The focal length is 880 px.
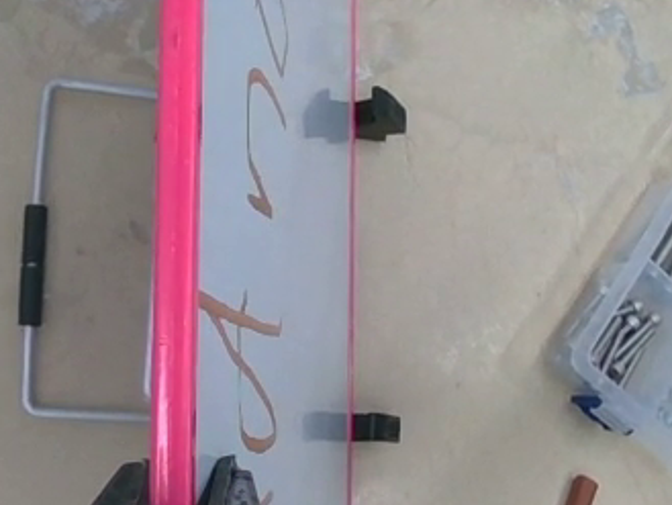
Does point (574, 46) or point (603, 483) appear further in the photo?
point (574, 46)

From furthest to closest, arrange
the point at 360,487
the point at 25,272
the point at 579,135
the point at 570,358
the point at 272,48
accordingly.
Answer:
the point at 579,135 → the point at 570,358 → the point at 360,487 → the point at 25,272 → the point at 272,48

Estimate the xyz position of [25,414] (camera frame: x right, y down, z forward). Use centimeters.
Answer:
(-13.8, 7.2, 37.3)

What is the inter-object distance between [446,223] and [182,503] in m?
0.363

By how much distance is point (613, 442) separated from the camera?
0.485 meters

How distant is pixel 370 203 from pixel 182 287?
0.333 meters

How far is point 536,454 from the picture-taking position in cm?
46.6

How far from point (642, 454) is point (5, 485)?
0.336 m

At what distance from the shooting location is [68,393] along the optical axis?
381mm

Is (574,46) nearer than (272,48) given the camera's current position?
No

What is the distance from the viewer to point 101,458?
0.382m

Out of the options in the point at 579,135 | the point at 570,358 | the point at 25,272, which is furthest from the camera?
the point at 579,135

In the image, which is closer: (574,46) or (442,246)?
(442,246)

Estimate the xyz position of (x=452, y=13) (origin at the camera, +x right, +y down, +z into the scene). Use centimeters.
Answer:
(5.9, -12.5, 48.9)

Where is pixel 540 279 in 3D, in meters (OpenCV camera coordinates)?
(0.107, 0.015, 0.484)

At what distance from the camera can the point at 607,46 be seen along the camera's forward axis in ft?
1.719

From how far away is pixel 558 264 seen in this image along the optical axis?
0.489m

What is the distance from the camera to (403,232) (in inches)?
18.03

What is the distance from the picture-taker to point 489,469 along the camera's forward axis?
45.5 centimetres

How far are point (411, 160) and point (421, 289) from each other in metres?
0.067

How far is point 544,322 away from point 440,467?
0.321 feet

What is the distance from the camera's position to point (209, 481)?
5.10 inches

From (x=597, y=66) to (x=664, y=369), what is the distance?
171 millimetres
